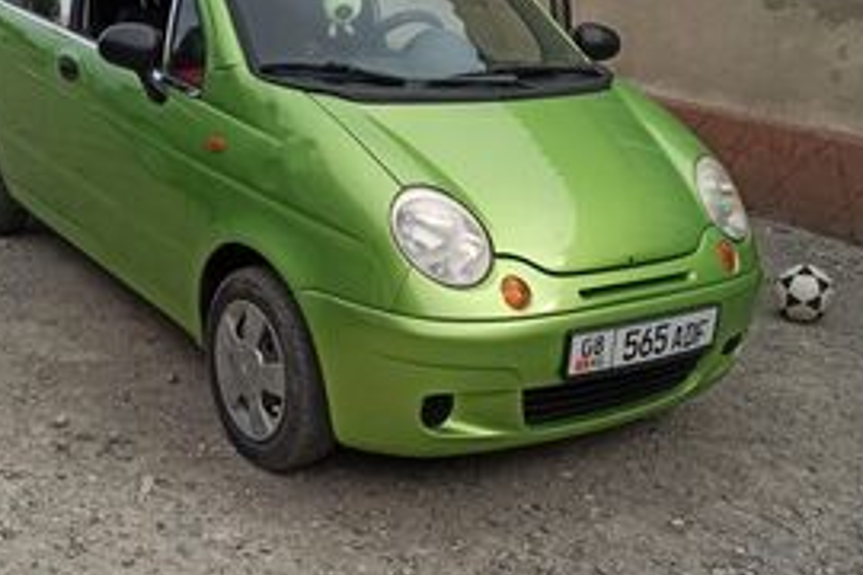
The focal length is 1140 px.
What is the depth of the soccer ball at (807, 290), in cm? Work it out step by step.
Edges: (804, 263), (804, 323)
Real span ≈ 25.4 cm
Span in the image = 323 - 263 = 60 px
Depth = focal length · real span / span in the image = 1140 · 25.4 / 60 = 482.6 cm
